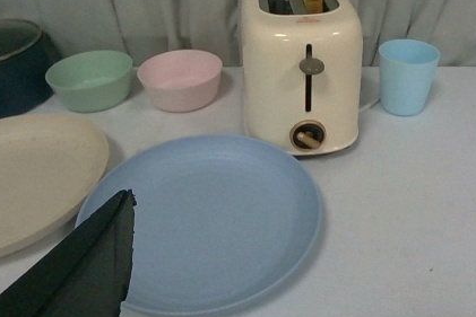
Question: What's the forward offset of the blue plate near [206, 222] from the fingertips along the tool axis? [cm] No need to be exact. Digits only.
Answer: 23

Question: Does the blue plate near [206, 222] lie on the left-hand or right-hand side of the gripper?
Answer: left

